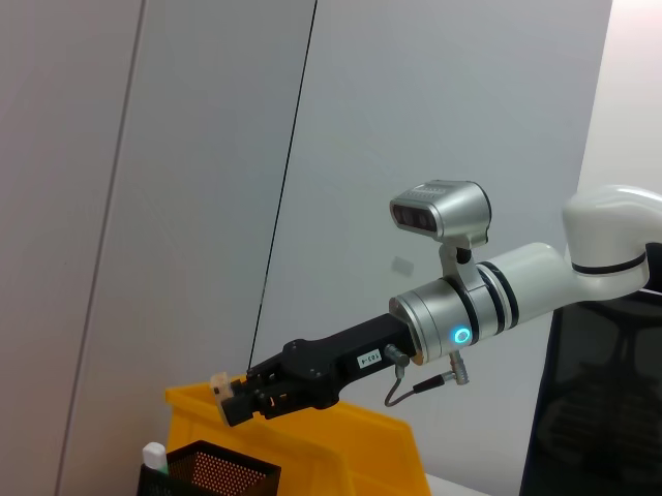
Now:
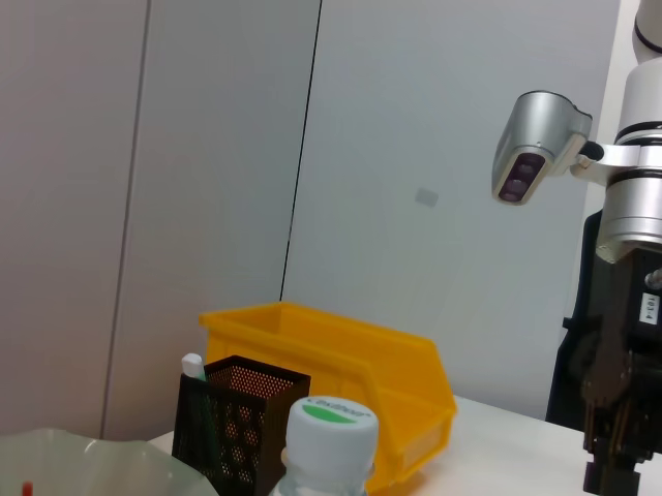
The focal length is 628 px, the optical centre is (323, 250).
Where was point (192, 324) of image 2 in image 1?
[156, 396]
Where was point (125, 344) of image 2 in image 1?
[82, 420]
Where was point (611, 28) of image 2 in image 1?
[586, 111]
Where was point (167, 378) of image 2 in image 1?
[125, 455]
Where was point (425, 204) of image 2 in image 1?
[401, 273]
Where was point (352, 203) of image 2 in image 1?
[327, 269]
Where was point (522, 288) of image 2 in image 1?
[497, 364]
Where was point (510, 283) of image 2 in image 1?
[484, 358]
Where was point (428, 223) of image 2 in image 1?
[403, 293]
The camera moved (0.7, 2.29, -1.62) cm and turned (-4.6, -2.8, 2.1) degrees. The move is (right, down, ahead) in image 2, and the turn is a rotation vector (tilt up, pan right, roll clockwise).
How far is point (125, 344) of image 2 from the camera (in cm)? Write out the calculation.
Match in image 1: (82, 420)
Lens distortion: small
With the camera's turn undone = (82, 420) rotated by (4.6, 2.8, -2.1) degrees = (126, 372)
Disparity in y = 372 − 344 = 28 px
Pixels from centre = 372 − 250 = 122 px
Depth = (focal length × move down − pixels from centre × move ahead) ÷ disparity = (628 × 2.29 − 122 × (-1.62)) ÷ 28 = (1438.12 − (-197.64)) ÷ 28 = 1635.76 ÷ 28 = 58.4 cm
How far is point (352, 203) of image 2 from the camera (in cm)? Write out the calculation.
Match in image 1: (327, 269)
Lens distortion: small
With the camera's turn undone = (327, 269) rotated by (4.6, 2.8, -2.1) degrees = (358, 218)
Disparity in y = 218 − 203 = 15 px
Pixels from centre = 218 − 250 = -32 px
Depth = (focal length × move down − pixels from centre × move ahead) ÷ disparity = (628 × 2.29 − (-32) × (-1.62)) ÷ 15 = (1438.12 − 51.84) ÷ 15 = 1386.28 ÷ 15 = 92.4 cm
